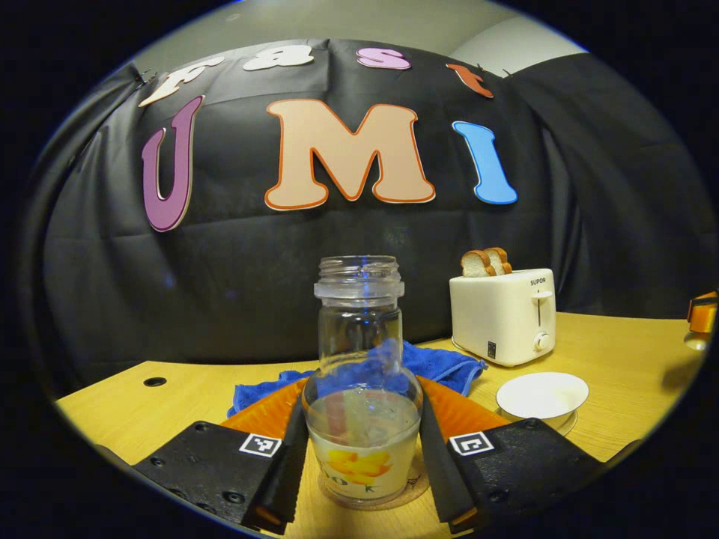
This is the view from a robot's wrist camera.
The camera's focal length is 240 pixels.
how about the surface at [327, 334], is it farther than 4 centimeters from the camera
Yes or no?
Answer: yes
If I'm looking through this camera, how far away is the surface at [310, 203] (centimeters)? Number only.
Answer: 41.7
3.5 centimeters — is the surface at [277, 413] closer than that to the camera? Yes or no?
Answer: no
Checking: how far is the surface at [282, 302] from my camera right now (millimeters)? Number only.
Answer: 439
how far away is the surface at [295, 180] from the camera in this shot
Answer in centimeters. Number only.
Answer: 40.9
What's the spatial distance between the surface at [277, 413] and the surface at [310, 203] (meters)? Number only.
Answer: 0.396
